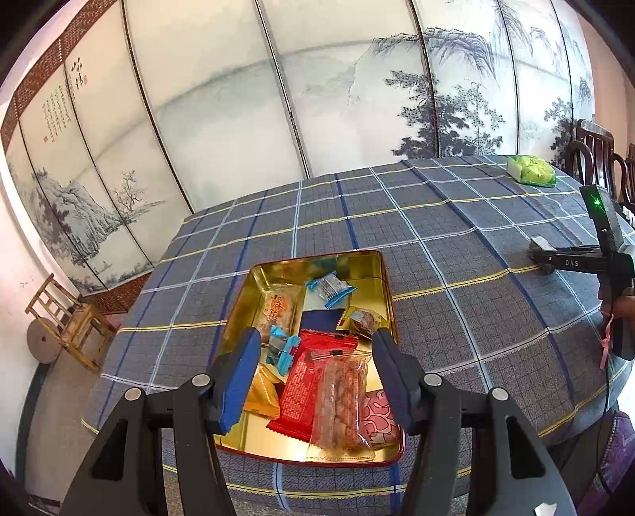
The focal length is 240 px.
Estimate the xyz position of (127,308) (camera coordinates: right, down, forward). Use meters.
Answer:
(-1.343, 0.271, 1.352)

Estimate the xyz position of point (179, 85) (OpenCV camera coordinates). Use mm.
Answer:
(-476, -642, 568)

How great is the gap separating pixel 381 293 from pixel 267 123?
0.703 meters

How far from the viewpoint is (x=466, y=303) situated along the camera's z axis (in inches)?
10.10

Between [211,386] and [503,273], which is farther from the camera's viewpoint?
[503,273]

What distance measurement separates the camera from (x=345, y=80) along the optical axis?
1.998ft

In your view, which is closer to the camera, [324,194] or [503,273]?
[503,273]

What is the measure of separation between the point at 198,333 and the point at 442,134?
0.948m

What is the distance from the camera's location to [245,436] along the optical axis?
19.8cm

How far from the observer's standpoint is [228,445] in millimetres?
190

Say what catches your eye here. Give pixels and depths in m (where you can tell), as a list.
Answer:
- clear nut bar (341, 401)
- red packet (305, 381): 0.213 m
- small wooden chair (67, 317)
- gold-lined tin (378, 278)
- painted folding screen (277, 99): 0.650 m

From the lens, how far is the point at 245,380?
87 millimetres

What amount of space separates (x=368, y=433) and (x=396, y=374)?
126 mm

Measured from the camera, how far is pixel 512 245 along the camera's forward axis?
0.302m

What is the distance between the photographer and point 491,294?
0.253 meters

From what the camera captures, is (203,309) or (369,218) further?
(369,218)

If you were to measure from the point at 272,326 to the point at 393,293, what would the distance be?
15.5 cm

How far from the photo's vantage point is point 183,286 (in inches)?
16.70
